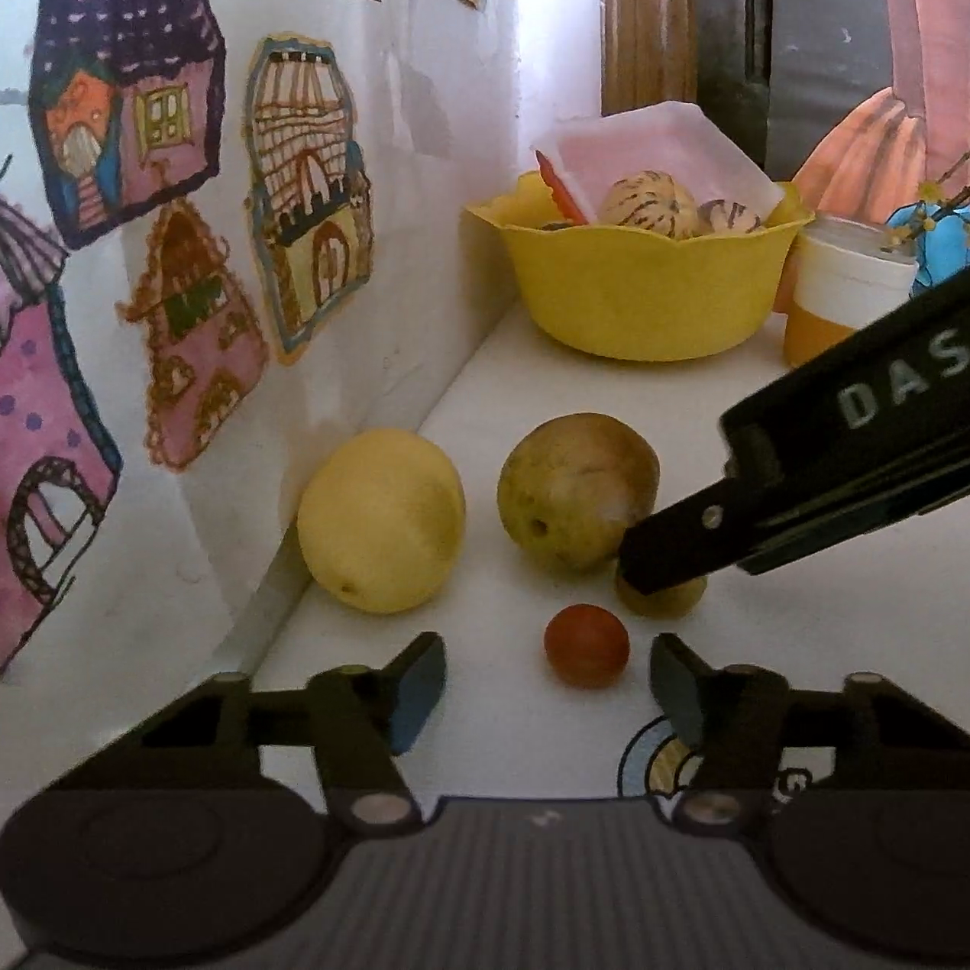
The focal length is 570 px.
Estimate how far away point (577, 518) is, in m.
0.168
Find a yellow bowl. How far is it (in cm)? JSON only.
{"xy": [616, 292], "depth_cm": 27.8}
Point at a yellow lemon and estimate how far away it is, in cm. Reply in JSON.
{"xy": [383, 512], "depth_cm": 16.0}
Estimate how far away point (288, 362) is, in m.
0.150
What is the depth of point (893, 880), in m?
0.041
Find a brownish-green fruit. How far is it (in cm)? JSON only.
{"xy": [582, 478], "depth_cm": 17.0}
